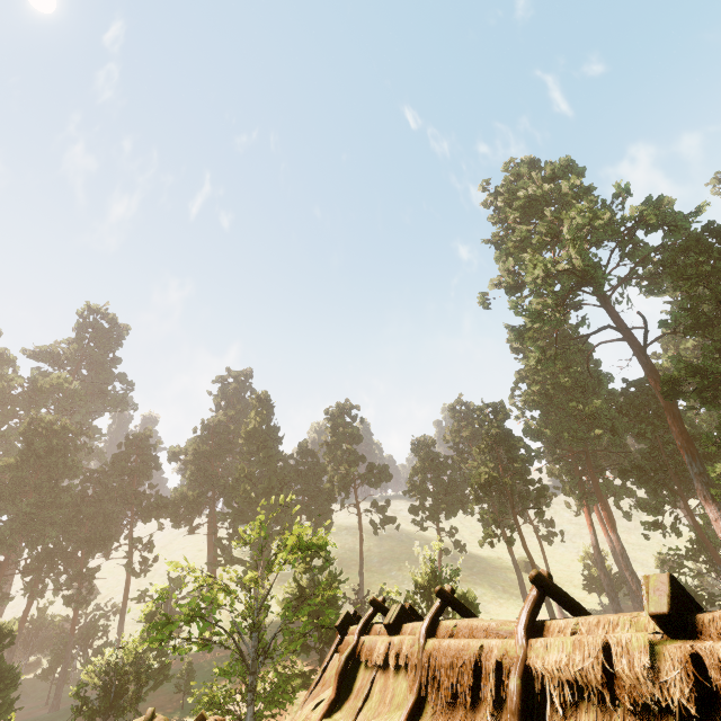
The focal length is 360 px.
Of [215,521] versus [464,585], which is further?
[464,585]

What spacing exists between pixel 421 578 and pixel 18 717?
4401 centimetres

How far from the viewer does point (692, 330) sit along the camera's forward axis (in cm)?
2955

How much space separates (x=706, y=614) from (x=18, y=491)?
56695mm

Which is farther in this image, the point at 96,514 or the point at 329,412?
the point at 329,412

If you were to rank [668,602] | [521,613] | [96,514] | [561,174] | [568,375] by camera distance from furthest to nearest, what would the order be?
[96,514] > [568,375] > [561,174] > [521,613] > [668,602]

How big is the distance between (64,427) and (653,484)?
6811 cm

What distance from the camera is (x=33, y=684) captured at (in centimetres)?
4600

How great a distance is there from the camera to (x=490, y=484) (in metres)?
37.9

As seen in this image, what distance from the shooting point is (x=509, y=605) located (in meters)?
53.0

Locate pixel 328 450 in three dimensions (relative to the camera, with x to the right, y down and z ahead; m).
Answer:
(-4.89, 13.64, 54.91)

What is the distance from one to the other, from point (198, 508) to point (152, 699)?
20238 mm

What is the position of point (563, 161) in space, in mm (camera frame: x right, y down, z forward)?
(21646, -21166, 38375)

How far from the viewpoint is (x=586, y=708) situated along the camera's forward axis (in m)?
2.63

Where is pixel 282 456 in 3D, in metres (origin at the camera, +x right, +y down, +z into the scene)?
(-12.20, 15.01, 56.19)

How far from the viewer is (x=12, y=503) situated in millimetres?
38781

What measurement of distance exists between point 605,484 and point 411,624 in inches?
1981

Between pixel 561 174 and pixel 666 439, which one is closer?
pixel 666 439

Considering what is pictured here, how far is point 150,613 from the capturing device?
31.0 m

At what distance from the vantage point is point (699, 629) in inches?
93.0

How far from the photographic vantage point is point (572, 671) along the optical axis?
2.73 m

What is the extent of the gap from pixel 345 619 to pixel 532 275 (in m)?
33.7

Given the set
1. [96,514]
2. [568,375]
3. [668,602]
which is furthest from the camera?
[96,514]
